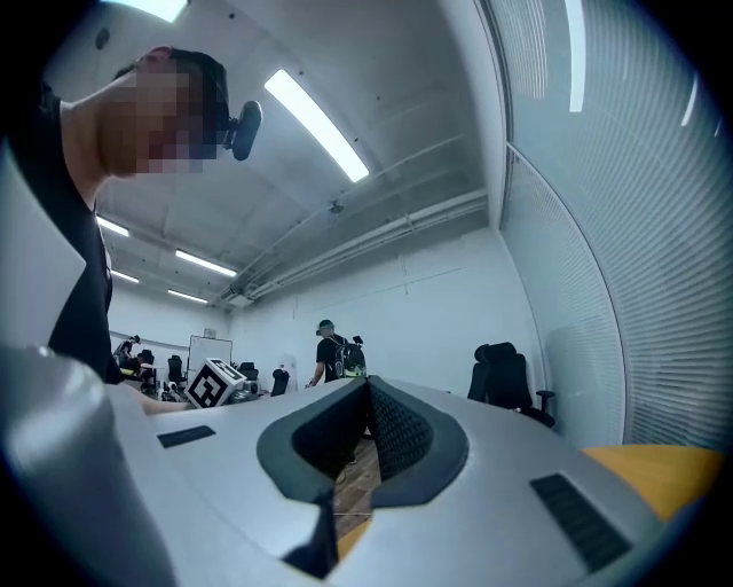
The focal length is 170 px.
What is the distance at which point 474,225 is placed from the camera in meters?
2.097

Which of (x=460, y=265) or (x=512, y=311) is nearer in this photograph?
(x=512, y=311)

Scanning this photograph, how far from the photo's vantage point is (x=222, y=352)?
3.682 meters

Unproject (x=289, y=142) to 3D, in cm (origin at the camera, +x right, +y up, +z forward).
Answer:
(-104.9, 199.8, 176.7)

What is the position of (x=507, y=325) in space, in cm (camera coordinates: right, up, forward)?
(154.0, -36.0, 158.2)

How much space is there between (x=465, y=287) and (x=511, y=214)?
3.194 ft

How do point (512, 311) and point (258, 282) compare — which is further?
point (258, 282)

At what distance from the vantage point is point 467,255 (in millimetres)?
2046

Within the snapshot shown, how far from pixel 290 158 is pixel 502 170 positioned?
2555 millimetres

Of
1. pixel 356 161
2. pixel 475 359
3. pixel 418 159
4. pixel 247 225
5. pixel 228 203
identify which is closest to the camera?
pixel 356 161

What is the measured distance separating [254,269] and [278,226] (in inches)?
61.46

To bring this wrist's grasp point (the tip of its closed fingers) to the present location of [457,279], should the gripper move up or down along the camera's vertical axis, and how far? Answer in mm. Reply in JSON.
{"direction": "up", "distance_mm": 218}

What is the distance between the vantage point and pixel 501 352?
4.836 feet

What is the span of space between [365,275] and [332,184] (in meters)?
1.572

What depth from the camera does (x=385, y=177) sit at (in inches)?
87.06

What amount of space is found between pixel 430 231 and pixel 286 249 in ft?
9.287

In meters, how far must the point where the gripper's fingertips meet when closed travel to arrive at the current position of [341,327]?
2.720

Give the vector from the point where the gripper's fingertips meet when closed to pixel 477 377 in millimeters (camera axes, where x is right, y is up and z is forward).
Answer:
(1038, -754, 1272)

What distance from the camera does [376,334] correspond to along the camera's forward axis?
7.891 ft

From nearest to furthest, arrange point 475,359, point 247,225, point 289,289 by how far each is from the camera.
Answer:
point 475,359
point 247,225
point 289,289

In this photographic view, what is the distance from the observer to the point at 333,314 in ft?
9.546

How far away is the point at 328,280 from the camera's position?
3.240 metres

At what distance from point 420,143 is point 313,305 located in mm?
3176

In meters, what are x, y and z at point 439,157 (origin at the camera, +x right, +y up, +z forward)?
(0.985, 1.857, 1.935)

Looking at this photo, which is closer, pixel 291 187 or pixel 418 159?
pixel 418 159

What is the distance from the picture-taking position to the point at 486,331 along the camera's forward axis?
1.696 meters

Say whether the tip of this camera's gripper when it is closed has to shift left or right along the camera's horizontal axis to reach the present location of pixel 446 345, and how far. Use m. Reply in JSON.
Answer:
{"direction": "right", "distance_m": 0.929}
